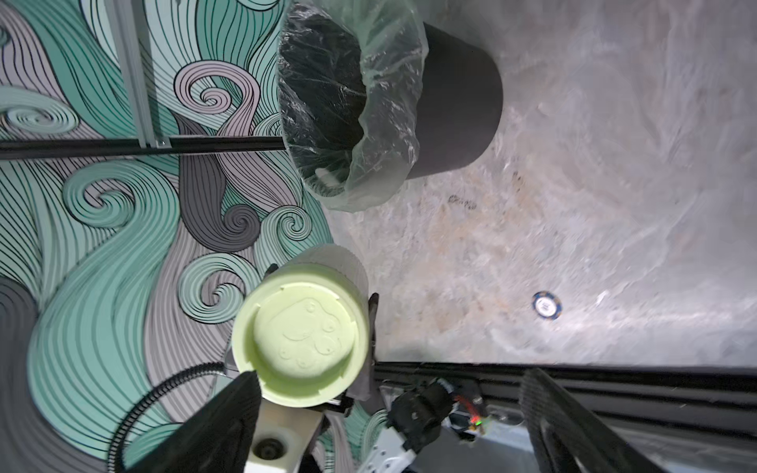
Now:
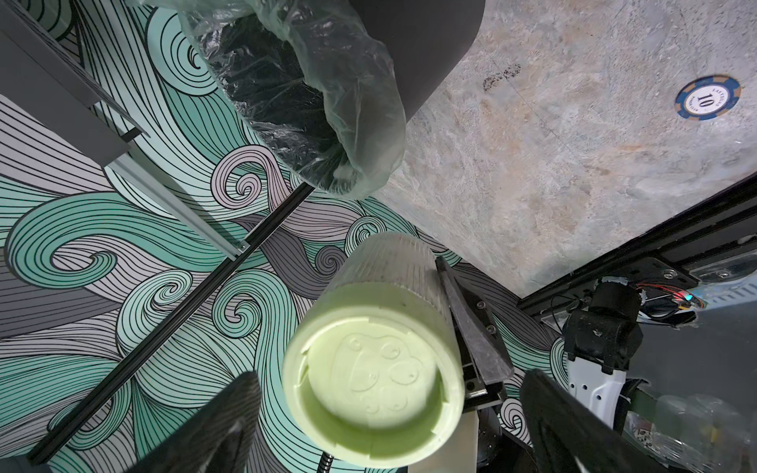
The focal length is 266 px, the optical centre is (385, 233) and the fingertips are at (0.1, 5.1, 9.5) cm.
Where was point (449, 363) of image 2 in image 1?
[361, 356]
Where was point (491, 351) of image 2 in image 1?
[365, 374]
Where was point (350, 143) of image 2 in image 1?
[356, 175]
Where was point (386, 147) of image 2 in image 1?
[375, 194]
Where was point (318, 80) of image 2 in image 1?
[368, 127]
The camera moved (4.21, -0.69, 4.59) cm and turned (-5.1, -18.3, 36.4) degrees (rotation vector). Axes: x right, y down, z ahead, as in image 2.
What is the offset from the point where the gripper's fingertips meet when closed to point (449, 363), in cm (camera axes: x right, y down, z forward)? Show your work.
Match in image 1: (361, 356)
Lens distortion: small, but non-square pixels can throw off triangulation
Estimated depth ≈ 10.6 cm
Right of the camera ≈ 2.6 cm
Down from the camera ≈ 4.8 cm
Offset = (right, down, depth) - fingertips = (2.6, 4.8, 10.6) - (0.1, 5.1, 9.5) = (2.5, -0.3, 1.1) cm
Between the fingers? maybe
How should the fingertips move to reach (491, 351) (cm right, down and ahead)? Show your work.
Match in image 1: (365, 374)
Lens distortion: small, but non-square pixels can throw off triangulation
Estimated depth ≈ 16.9 cm
Right of the camera ≈ 6.8 cm
Down from the camera ≈ 7.0 cm
Offset = (right, down, depth) - fingertips = (6.8, 7.0, 16.9) - (0.1, 5.1, 9.5) = (6.7, 1.9, 7.4) cm
Between the fingers? no
